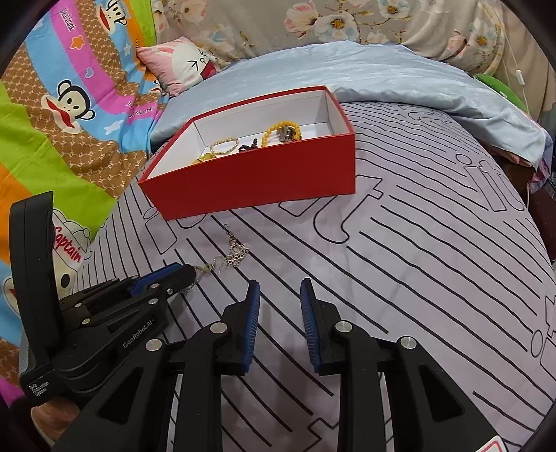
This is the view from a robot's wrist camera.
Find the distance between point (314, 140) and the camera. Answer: I'd say 159 millimetres.
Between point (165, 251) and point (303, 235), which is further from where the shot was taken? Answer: Point (165, 251) lies farther out.
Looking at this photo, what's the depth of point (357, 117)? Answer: 302 millimetres from the camera.
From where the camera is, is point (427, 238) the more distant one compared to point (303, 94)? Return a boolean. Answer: False
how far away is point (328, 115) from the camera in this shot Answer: Close to 301 millimetres.
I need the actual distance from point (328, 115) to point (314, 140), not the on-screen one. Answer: roughly 190 millimetres
